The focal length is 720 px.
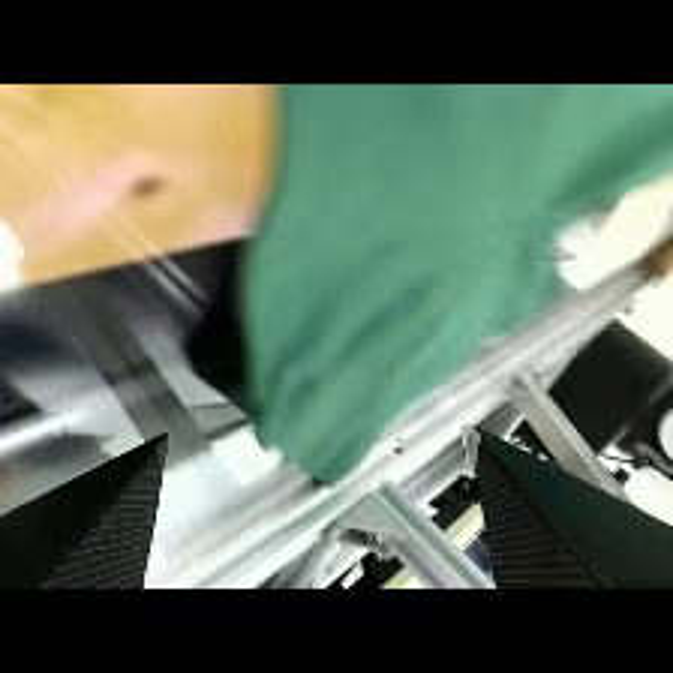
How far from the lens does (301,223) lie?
0.841 ft

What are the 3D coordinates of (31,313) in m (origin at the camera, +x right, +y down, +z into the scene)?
(-0.078, -0.009, 0.200)

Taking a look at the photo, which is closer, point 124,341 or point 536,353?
point 124,341

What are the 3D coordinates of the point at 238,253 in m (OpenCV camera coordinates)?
(-0.025, -0.032, 0.246)

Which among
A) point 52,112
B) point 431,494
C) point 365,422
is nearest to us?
point 52,112

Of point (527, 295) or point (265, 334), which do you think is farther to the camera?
point (527, 295)

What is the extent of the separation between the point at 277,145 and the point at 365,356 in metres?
0.164

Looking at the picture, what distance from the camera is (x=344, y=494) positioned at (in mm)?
409

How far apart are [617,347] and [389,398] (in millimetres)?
295

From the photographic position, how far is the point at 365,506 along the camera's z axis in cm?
41.8

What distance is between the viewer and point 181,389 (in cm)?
27.9

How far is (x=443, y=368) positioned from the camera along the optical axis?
0.467 metres

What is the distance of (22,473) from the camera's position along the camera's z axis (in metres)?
0.246

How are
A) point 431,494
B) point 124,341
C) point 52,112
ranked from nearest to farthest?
point 52,112 < point 124,341 < point 431,494

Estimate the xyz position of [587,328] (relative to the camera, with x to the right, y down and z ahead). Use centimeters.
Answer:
(23.4, -1.5, 61.3)

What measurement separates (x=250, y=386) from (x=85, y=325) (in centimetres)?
10.9

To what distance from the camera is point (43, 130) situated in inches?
6.41

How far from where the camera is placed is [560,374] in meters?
0.637

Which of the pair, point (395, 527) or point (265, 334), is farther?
point (395, 527)

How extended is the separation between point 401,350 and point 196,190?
207 mm

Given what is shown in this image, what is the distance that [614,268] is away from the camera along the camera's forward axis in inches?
27.25
